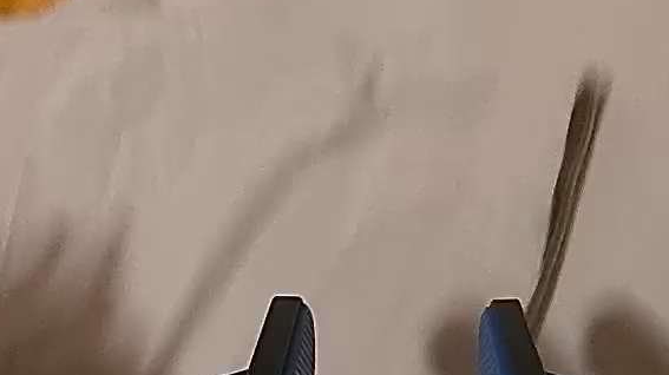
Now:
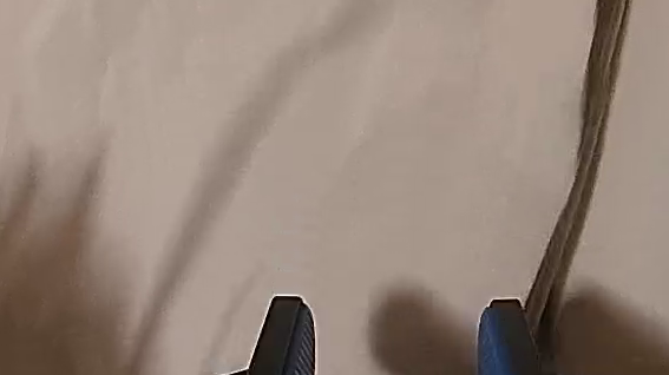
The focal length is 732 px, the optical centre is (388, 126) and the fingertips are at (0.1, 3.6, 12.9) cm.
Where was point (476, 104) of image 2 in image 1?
[457, 213]
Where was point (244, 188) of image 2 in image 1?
[245, 271]
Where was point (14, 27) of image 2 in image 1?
[31, 93]
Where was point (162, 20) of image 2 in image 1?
[175, 107]
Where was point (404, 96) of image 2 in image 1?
[394, 200]
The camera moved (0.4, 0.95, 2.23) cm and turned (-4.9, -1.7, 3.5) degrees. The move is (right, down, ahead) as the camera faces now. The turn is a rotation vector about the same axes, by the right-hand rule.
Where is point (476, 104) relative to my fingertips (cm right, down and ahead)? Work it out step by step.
Same point in image 1: (457, 213)
Lens distortion: small
With the camera's turn undone = (457, 213) rotated by (4.9, 1.7, -3.5) degrees = (482, 145)
Parallax in y = 145 − 104 = 41 px
Pixels from centre = 145 − 126 = 19 px
Depth = (focal length × move down − pixels from centre × move ahead) ÷ parallax = (732 × 0.95 − 19 × 2.23) ÷ 41 = (695.4 − 42.37) ÷ 41 = 653.03 ÷ 41 = 15.9 cm
Right of the camera = (x − centre x) × depth ÷ focal length = (476 − 388) × 15.9 ÷ 732 = 1.9 cm
Down from the camera = (y − centre y) × depth ÷ focal length = (104 − 126) × 15.9 ÷ 732 = -0.5 cm
From the fingertips = (right, down, depth) − fingertips = (1.9, -0.5, 15.9) − (0.1, 3.6, 12.9) = (1.8, -4.1, 3.0) cm
Between the fingers? no
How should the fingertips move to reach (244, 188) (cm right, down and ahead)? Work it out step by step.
Same point in image 1: (245, 271)
Lens distortion: too large to triangulate
Depth by eye ≈ 18.7 cm
Right of the camera = (x − centre x) × depth ÷ focal length = (244 − 388) × 18.7 ÷ 732 = -3.7 cm
Down from the camera = (y − centre y) × depth ÷ focal length = (188 − 126) × 18.7 ÷ 732 = 1.6 cm
From the fingertips = (right, down, depth) − fingertips = (-3.7, 1.6, 18.7) − (0.1, 3.6, 12.9) = (-3.8, -2.0, 5.8) cm
Between the fingers? no
